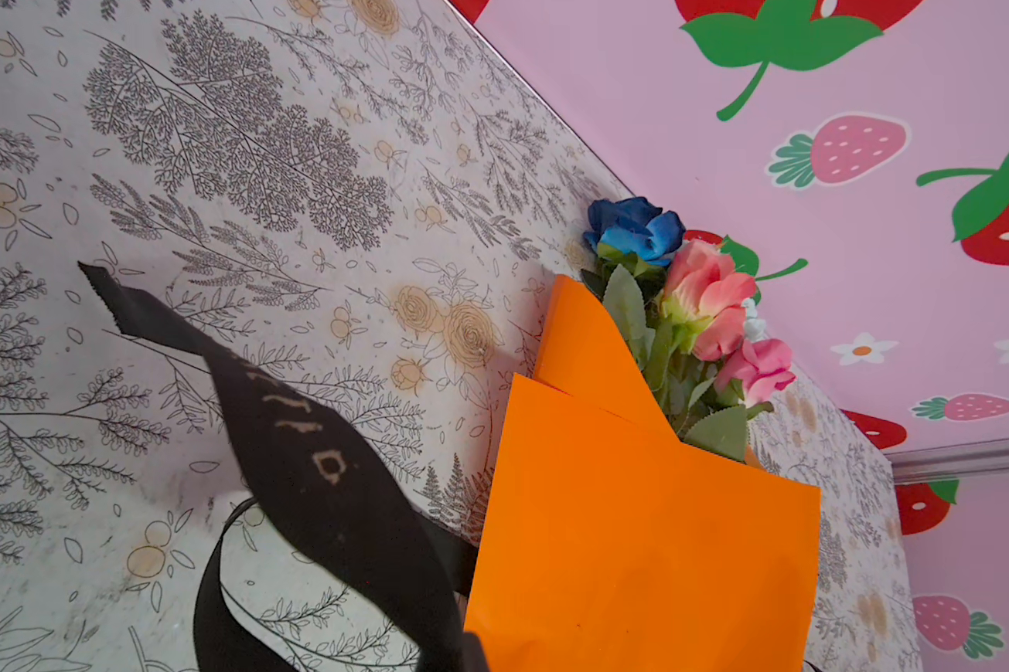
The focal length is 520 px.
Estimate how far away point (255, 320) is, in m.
0.251
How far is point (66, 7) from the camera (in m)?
0.236
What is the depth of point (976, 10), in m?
0.357
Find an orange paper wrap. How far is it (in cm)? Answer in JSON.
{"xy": [642, 599], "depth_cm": 31.6}
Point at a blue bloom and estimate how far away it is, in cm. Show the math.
Pixel: (632, 226)
Endpoints: (588, 216), (682, 238)
Span in pixels = √((682 - 588)² + (238 - 216)²) = 97 px
Real span ≈ 7.3 cm
Depth = focal length × real span / span in pixels = 520 × 7.3 / 97 = 39.1 cm
